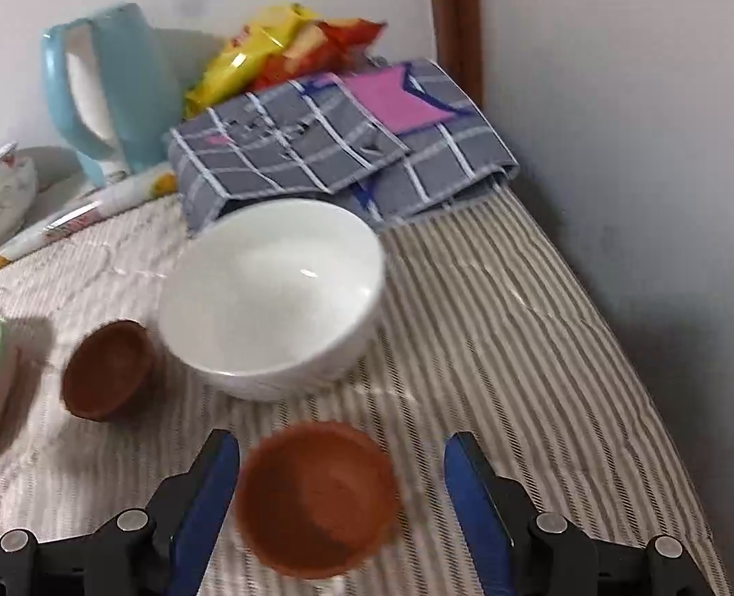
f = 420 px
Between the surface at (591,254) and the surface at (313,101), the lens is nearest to the surface at (313,101).
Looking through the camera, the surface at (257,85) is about 408 millimetres away.
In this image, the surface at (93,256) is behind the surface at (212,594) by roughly 187 millimetres.
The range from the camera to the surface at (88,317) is 288 millimetres.
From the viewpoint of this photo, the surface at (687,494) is 162 millimetres away.
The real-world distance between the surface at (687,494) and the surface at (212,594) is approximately 253 millimetres.
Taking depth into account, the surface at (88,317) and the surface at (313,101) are 262 millimetres apart.
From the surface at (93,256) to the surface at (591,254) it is 512 millimetres.
